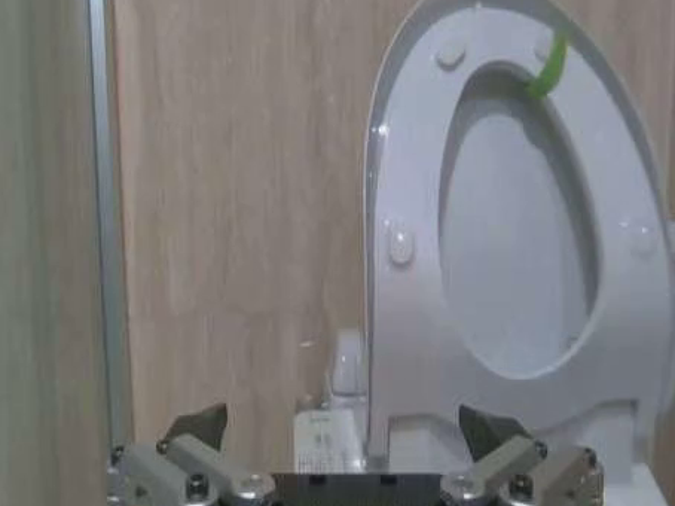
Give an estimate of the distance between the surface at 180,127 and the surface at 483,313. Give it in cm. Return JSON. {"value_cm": 58.6}
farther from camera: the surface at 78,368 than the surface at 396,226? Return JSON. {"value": true}
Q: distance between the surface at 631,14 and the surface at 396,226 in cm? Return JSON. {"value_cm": 68.8}
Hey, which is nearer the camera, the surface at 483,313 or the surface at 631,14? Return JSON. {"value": "surface at 483,313"}
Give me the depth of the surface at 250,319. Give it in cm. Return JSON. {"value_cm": 90.7}
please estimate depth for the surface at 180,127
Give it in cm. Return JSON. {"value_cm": 88.1}
